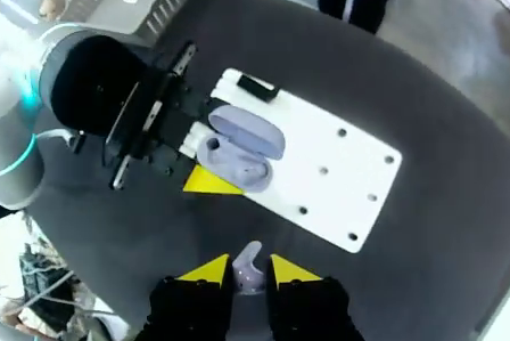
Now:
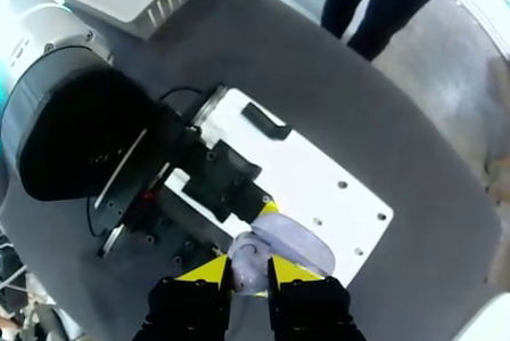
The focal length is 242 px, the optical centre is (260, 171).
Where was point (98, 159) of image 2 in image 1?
[105, 101]
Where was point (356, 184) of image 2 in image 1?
[356, 130]
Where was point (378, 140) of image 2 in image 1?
[371, 89]
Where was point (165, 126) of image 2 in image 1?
[152, 75]
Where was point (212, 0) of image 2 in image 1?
[200, 4]
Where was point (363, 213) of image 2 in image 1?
[369, 159]
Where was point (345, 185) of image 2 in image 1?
[344, 132]
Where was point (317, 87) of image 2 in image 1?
[302, 53]
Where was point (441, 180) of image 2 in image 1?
[447, 119]
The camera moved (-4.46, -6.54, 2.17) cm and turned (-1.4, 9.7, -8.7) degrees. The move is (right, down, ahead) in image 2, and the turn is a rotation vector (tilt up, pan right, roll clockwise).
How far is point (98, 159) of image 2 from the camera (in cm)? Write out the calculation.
Same point in image 1: (105, 101)
Lens distortion: too large to triangulate
Estimated depth ≈ 9.8 cm
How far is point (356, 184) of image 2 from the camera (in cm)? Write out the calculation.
Same point in image 1: (356, 130)
Lens distortion: too large to triangulate
Estimated depth ≈ 31.1 cm
